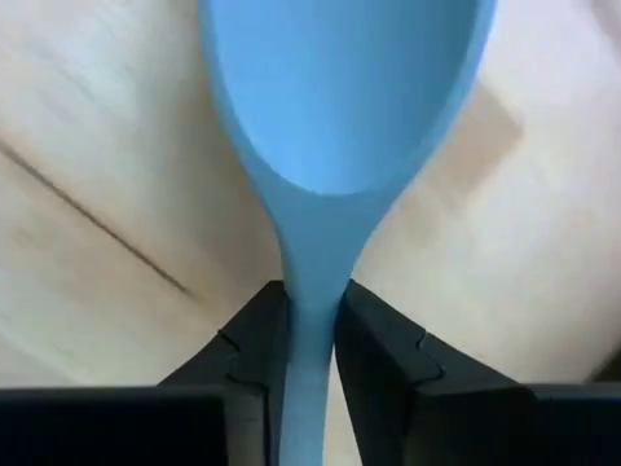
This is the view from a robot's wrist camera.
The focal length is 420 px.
### For my depth test, please say which of the point at (395,414) and the point at (189,199) is the farther object.
The point at (189,199) is more distant.

### Range to the point at (430,324) in m?
It's 0.124 m away.

### camera to the point at (57,141) distance pls
(Unit: m)
Close to 0.090 m.

### What's the range from the camera to the point at (180,135) in m?
0.095 m, roughly.

### How far is the point at (65,338) from me, looking through this camera in m?
It's 0.101 m away.

### The point at (189,199) is how far from the point at (65,338) in m?
My estimate is 0.048 m.

